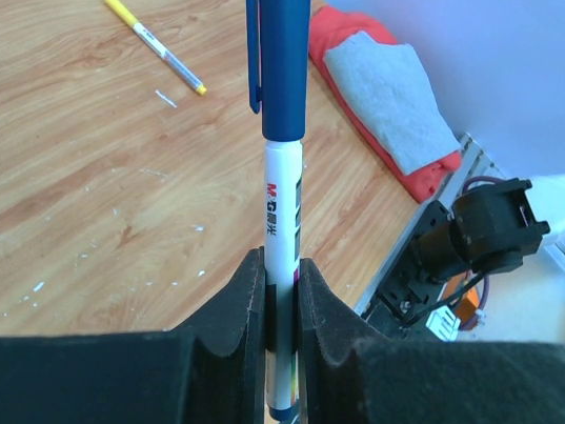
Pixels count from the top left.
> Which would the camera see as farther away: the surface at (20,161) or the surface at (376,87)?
surface at (376,87)
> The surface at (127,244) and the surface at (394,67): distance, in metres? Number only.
0.446
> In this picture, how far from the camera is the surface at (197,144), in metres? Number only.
0.419
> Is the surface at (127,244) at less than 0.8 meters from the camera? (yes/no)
Yes.
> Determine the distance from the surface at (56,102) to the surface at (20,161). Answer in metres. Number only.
0.067
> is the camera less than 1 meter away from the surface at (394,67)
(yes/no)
Yes.
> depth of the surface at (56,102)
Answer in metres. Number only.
0.362
